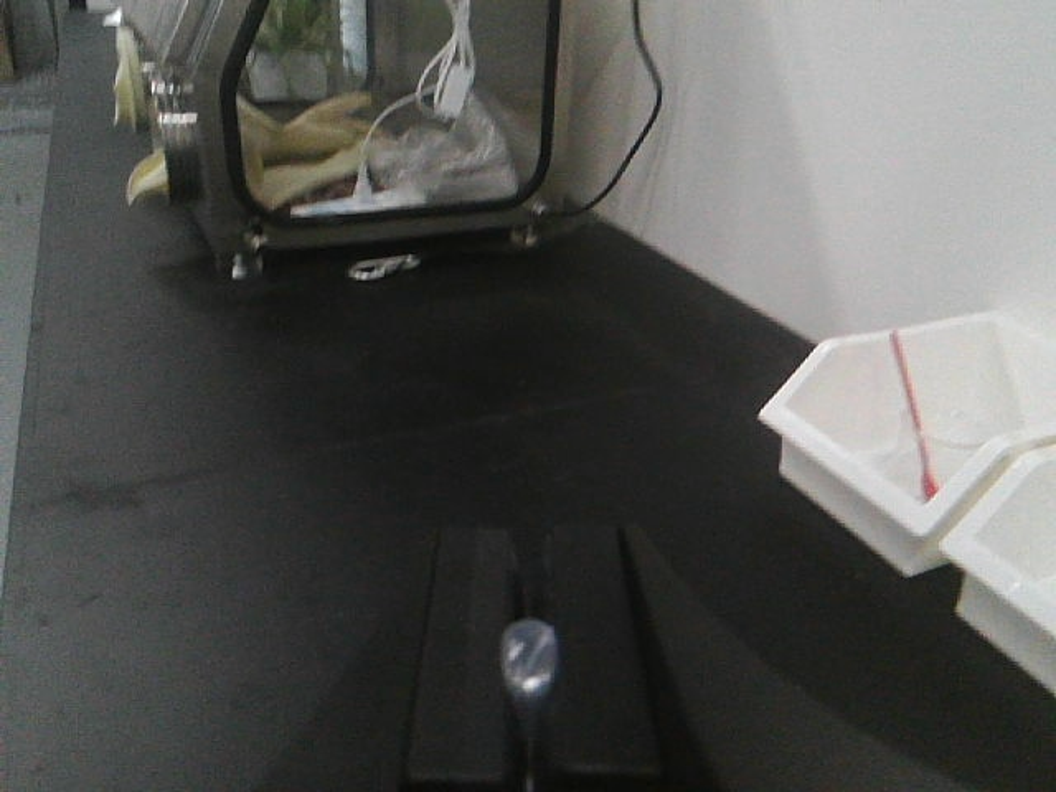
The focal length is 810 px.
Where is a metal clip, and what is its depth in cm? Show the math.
Position in the image: (375, 268)
Endpoints: (348, 273), (420, 263)
Size in pixels = √((420 − 348)² + (273 − 263)²) = 73 px
Physical size ≈ 9.2 cm
Distance = focal length × physical size ÷ size in pixels = 810 × 9.2 ÷ 73 = 102.1 cm
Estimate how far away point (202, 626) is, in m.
0.487
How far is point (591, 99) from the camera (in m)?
1.203
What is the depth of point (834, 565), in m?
0.575
